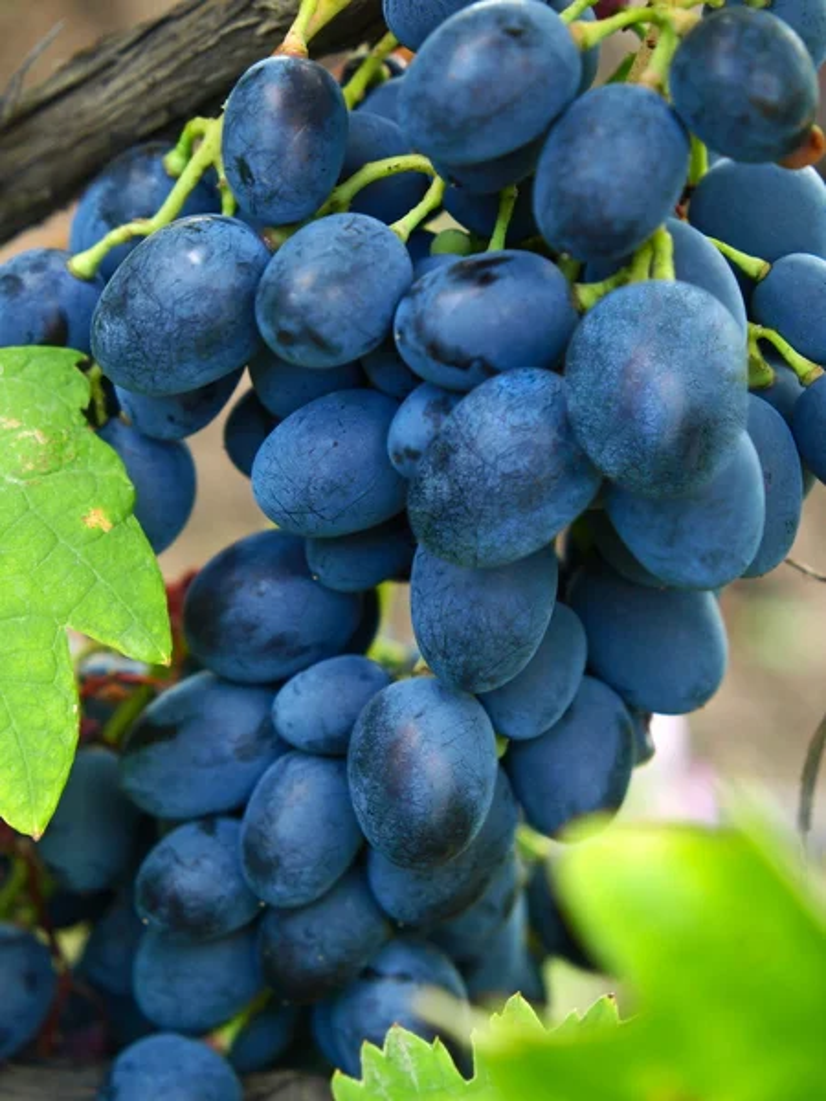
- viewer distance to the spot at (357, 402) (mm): 264
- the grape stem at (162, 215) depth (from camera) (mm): 280
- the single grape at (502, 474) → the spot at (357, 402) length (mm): 38
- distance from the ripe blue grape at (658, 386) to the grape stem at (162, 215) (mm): 90
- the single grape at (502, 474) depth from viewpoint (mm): 232
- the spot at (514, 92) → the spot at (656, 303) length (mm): 30
